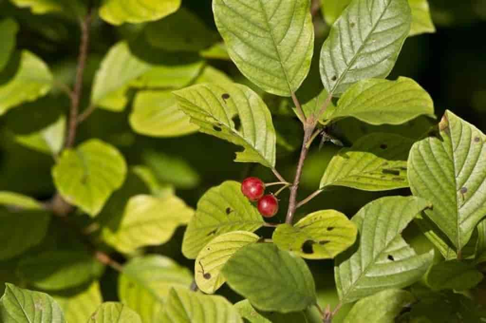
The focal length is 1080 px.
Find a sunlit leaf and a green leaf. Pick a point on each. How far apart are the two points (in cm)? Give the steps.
Sunlit leaf: pixel (381, 250), depth ≈ 35.0 cm
Green leaf: pixel (383, 101), depth ≈ 35.1 cm
Difference across the image ≈ 4.8 cm
Depth difference = 35.1 − 35.0 = 0.1 cm
Straight-line distance = √(difference across the image² + depth difference²) = √(4.8² + 0.1²) = 4.8 cm
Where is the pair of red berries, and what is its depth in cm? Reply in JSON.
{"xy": [257, 195], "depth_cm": 37.5}
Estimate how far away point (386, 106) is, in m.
0.35
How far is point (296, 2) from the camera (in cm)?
37.6
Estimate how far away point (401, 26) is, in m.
0.37
